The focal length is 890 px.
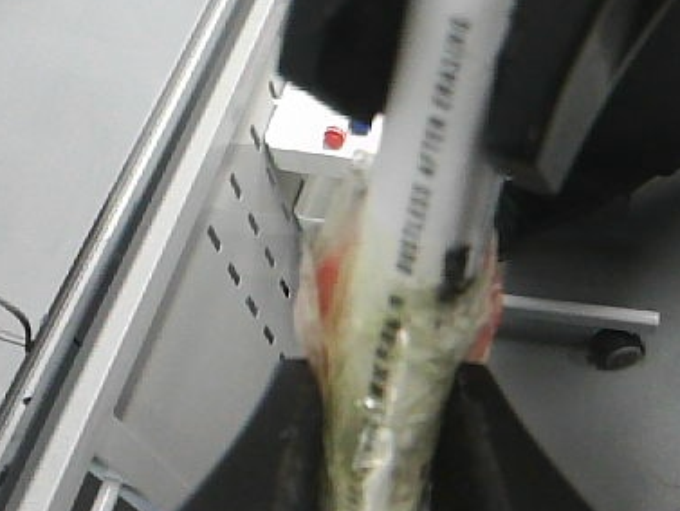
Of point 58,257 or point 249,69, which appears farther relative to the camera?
point 249,69

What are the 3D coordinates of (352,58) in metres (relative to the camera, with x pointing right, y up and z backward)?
(0.001, 0.020, -0.089)

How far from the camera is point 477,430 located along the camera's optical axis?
9.5 centimetres

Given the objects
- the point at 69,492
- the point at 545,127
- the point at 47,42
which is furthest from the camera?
the point at 69,492

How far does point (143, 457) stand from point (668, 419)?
0.81 meters

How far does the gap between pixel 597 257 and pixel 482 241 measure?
1195mm

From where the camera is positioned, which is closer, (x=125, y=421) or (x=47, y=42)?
(x=47, y=42)

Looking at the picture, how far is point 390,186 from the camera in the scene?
94mm

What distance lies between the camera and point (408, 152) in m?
0.09

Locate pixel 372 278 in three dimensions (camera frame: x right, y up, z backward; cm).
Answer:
(0.4, -0.3, -9.9)

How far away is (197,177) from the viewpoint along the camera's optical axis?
490mm

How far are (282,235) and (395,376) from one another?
551mm

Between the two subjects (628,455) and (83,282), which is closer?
(83,282)

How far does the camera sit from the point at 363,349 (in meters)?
0.10

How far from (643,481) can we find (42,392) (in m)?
0.87

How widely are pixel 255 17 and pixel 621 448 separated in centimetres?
77.7

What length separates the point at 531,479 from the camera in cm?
8.6

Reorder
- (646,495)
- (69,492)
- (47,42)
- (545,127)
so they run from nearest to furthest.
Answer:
(545,127) → (47,42) → (69,492) → (646,495)

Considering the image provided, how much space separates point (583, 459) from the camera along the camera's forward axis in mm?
1106

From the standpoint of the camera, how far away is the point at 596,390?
114.3cm

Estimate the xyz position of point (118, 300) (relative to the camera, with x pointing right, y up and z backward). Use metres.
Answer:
(-0.109, -0.022, -0.448)

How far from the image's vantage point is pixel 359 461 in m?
0.11

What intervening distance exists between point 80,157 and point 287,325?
12.26 inches
